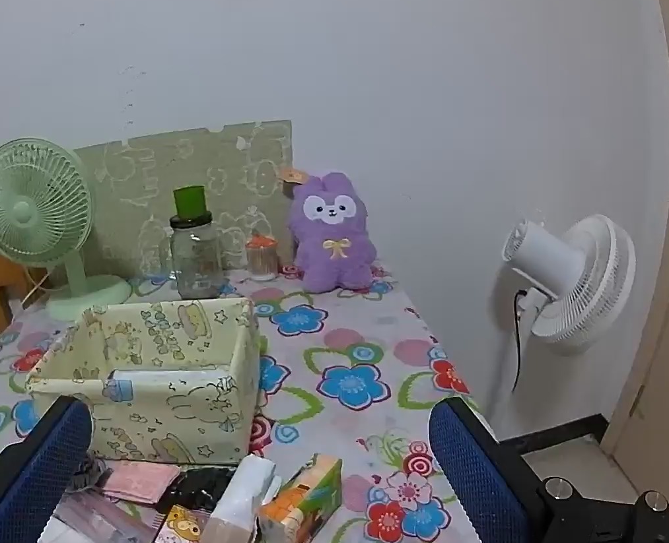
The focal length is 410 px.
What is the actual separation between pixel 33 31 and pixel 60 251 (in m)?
0.497

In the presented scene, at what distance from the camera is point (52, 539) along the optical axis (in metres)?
0.199

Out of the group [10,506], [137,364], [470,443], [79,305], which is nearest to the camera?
[10,506]

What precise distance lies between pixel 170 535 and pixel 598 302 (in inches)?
27.80

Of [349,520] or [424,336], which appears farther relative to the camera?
[424,336]

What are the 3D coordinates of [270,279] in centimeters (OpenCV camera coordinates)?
(-11.6, 1.4, 73.5)

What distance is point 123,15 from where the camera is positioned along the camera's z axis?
1.927 feet

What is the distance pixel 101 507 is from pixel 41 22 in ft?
2.837

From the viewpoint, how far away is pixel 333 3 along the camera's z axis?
650mm

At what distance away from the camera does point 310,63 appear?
2.256 feet

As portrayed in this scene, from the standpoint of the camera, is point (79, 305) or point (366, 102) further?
point (366, 102)

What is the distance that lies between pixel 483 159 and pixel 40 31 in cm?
95.6

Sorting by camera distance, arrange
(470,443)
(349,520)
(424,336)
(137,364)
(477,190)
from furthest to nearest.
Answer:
(477,190)
(424,336)
(137,364)
(349,520)
(470,443)

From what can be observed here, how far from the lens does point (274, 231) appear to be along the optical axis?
791 millimetres

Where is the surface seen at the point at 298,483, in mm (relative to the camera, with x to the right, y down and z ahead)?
(-20, 146, 253)

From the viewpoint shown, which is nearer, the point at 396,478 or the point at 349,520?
the point at 349,520

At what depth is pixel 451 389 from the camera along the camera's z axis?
42.9 cm

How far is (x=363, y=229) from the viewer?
70.8 cm

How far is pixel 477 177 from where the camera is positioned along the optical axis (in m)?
0.811

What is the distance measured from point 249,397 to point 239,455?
54 mm

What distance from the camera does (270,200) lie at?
76.8 centimetres

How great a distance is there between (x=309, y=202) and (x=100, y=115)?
0.444m

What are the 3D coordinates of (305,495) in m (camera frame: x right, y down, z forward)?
(-0.014, 0.148, 0.240)
